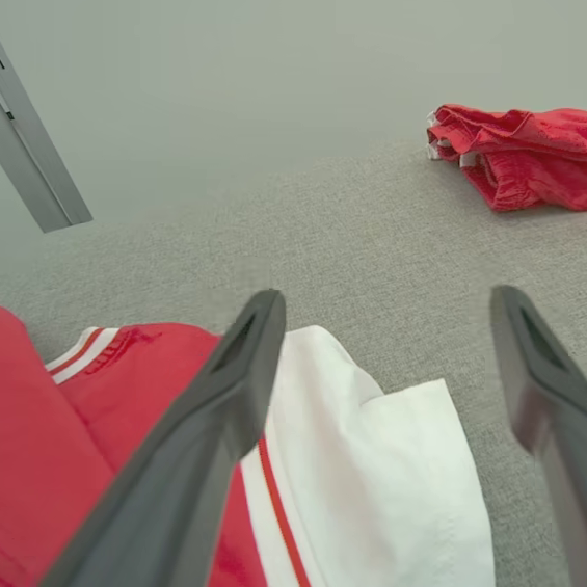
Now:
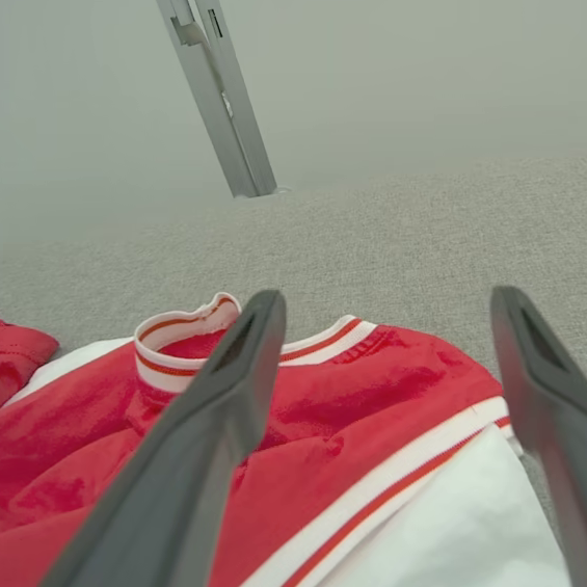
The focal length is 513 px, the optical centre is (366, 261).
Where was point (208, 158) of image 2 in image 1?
[9, 197]
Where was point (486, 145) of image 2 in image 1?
[303, 157]
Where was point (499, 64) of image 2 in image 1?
[301, 80]
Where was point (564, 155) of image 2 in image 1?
[344, 160]
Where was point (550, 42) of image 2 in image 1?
[344, 56]
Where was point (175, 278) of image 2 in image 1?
out of view
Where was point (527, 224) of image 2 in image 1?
[296, 228]
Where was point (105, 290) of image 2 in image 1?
out of view
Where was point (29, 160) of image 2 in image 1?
out of view
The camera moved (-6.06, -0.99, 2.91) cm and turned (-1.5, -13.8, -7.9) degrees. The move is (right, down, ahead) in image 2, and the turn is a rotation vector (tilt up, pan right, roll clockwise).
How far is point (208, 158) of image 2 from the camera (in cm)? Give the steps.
Same point in image 1: (9, 197)
Lens distortion: too large to triangulate
Depth by eye ~ 78.1 cm
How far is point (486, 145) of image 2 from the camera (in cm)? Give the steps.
Same point in image 1: (303, 157)
Lens distortion: small
Corrected for the turn = (303, 157) rotated by (1.5, 13.8, 7.9) degrees = (443, 143)
Parallax in x = 443 - 486 = -43 px
Pixels from centre = 443 - 366 = 77 px
Depth = (focal length * move right - pixels from centre * move ahead) / parallax = (513 * (-6.06) - 77 * 2.91) / (-43) = (-3108.78 - 224.07) / (-43) = -3332.85 / (-43) = 77.5 cm
